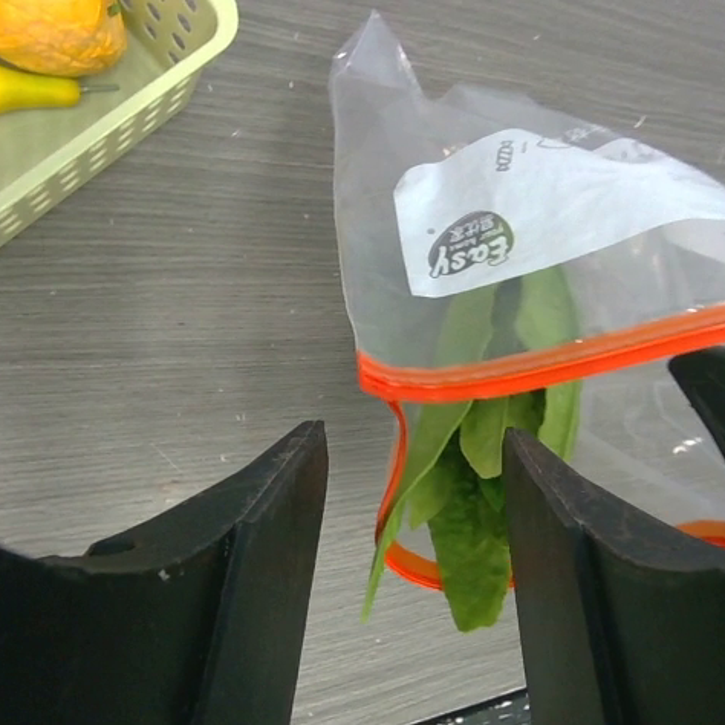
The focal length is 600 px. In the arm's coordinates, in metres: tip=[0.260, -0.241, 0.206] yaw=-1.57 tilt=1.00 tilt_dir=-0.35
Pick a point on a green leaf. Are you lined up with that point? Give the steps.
Green leaf: pixel (470, 539)
Going straight down, the gripper lands at: (246, 409)
Error right in the image ≈ 0.053 m
Error up in the image ≈ -0.042 m
Image right, in the arm's axes = (cos(yaw), sin(yaw)) = (cos(-1.57), sin(-1.57)) = (0.001, -1.000)
Image up, in the arm's axes = (-sin(yaw), cos(yaw)) = (1.000, 0.001)
Move = error right × image right + error up × image up = 0.053 × (0.001, -1.000) + (-0.042) × (1.000, 0.001) = (-0.042, -0.053) m
Target = tip + move = (0.260, -0.241) + (-0.042, -0.053) = (0.218, -0.294) m
Distance to move = √((-0.042)² + (-0.053)²) = 0.068 m
Lined up (within 0.02 m)? 0.068 ≥ 0.02, so no
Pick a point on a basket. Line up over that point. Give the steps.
Basket: pixel (3, 159)
Going straight down, the gripper lands at: (246, 409)
Error right in the image ≈ -0.109 m
Error up in the image ≈ 0.112 m
Image right, in the arm's axes = (cos(yaw), sin(yaw)) = (cos(-1.57), sin(-1.57)) = (0.001, -1.000)
Image up, in the arm's axes = (-sin(yaw), cos(yaw)) = (1.000, 0.001)
Move = error right × image right + error up × image up = -0.109 × (0.001, -1.000) + 0.112 × (1.000, 0.001) = (0.112, 0.109) m
Target = tip + move = (0.260, -0.241) + (0.112, 0.109) = (0.372, -0.132) m
Distance to move = √(0.112² + 0.109²) = 0.156 m
Already lined up (within 0.02 m)? 0.156 ≥ 0.02, so no
